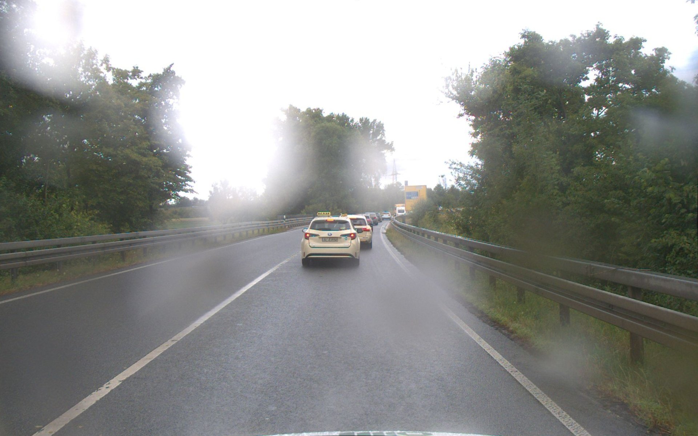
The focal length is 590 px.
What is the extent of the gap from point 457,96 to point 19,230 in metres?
18.2

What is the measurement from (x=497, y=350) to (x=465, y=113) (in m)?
19.6

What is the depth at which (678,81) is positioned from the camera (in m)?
15.5

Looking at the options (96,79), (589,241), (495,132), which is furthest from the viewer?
(96,79)

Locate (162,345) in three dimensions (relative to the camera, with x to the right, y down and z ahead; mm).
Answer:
(-2245, 1457, 6842)

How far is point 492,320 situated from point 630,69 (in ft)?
35.4

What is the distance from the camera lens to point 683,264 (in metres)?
7.63

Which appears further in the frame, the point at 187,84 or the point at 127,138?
the point at 187,84

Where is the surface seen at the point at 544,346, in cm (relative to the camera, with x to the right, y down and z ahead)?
(211, 139, 651)

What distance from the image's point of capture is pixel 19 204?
52.9 ft

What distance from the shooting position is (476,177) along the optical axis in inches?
929

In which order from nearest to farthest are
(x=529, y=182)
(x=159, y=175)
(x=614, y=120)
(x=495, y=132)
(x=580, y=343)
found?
(x=580, y=343), (x=614, y=120), (x=529, y=182), (x=495, y=132), (x=159, y=175)

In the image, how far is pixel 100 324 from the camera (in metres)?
8.05

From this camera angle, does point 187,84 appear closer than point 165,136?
No

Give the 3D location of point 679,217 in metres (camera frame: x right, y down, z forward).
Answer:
(4.42, 0.04, 7.99)

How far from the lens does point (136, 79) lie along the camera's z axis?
99.2ft

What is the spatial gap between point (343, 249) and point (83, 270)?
6.96m

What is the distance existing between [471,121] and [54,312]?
19.3 m

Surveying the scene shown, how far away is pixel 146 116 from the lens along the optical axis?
2727 centimetres

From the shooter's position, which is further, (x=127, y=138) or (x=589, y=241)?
(x=127, y=138)

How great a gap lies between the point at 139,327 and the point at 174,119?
2327 cm

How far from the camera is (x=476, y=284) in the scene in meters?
12.3

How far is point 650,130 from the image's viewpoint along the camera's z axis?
950 cm
